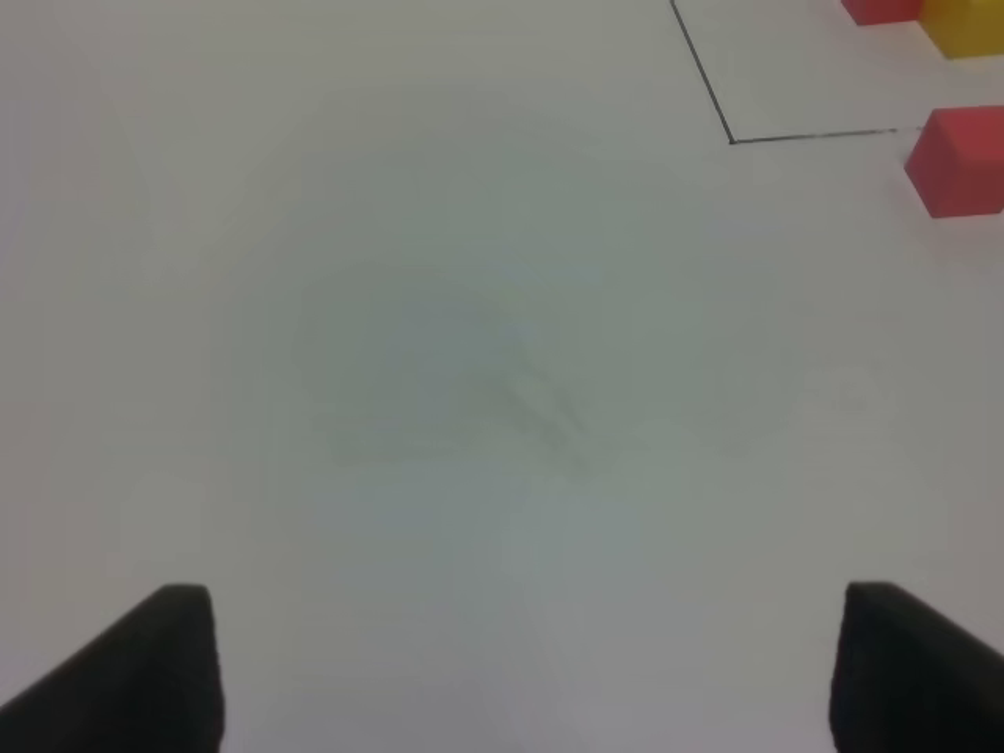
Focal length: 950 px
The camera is 0.35 metres above the table.
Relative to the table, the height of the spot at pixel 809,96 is 0.00 metres.
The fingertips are 0.23 metres off the table.
